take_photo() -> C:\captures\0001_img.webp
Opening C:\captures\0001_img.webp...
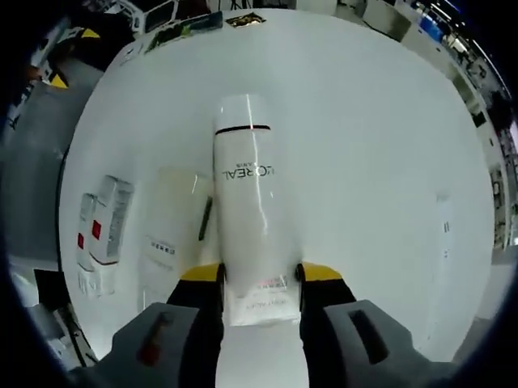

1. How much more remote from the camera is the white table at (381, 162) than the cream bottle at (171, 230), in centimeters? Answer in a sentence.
The additional distance from the camera to the white table at (381, 162), beyond the cream bottle at (171, 230), is 4.5cm.
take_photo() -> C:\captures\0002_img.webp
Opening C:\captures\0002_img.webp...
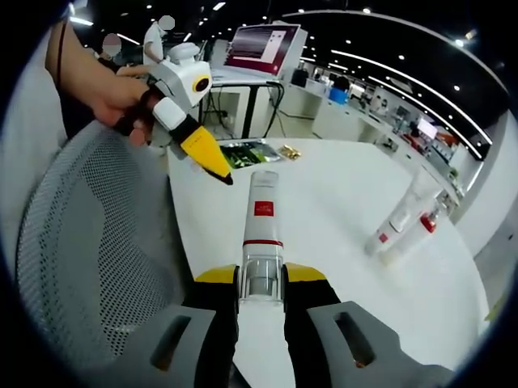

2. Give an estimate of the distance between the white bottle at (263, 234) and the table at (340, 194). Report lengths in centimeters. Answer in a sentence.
The Euclidean distance from the white bottle at (263, 234) to the table at (340, 194) measures 35.3cm.
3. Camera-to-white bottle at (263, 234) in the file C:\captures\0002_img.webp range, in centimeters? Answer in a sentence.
Measured from the camera, the white bottle at (263, 234) in the file C:\captures\0002_img.webp is 11.6cm away.
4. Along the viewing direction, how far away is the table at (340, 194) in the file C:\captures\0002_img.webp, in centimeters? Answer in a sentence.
The depth of the table at (340, 194) in the file C:\captures\0002_img.webp is 40.4cm.
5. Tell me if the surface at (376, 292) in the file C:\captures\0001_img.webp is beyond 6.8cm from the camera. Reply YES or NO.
YES
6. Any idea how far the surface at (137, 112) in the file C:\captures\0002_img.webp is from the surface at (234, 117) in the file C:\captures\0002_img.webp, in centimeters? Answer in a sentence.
The 3D distance between the surface at (137, 112) in the file C:\captures\0002_img.webp and the surface at (234, 117) in the file C:\captures\0002_img.webp comes to 193.1cm.
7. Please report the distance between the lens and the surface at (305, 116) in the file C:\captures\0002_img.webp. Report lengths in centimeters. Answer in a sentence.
The surface at (305, 116) in the file C:\captures\0002_img.webp appears at a camera distance of 348.7cm.
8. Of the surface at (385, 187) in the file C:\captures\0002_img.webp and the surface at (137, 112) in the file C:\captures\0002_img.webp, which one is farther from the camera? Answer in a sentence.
Between the surface at (385, 187) in the file C:\captures\0002_img.webp and the surface at (137, 112) in the file C:\captures\0002_img.webp, the one that lies farther from the camera is the surface at (385, 187) in the file C:\captures\0002_img.webp.
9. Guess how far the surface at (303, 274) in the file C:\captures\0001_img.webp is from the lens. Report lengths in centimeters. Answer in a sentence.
Along the camera's viewing axis, the surface at (303, 274) in the file C:\captures\0001_img.webp is 8.9cm out.
